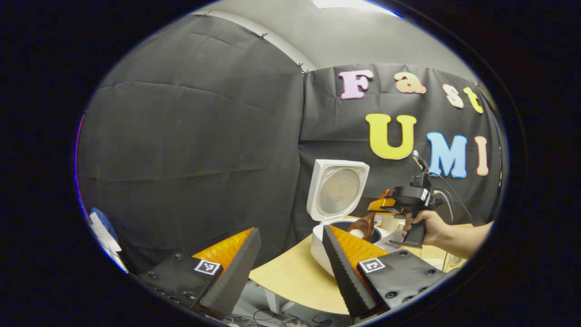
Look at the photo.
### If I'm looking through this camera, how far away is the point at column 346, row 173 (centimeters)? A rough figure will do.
54

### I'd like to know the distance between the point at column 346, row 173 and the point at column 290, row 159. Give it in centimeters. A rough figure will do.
64

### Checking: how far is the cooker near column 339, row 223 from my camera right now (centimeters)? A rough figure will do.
57

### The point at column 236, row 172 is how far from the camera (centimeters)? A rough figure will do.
72

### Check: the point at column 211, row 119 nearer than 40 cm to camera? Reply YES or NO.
NO

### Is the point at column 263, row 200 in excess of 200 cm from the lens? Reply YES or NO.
NO

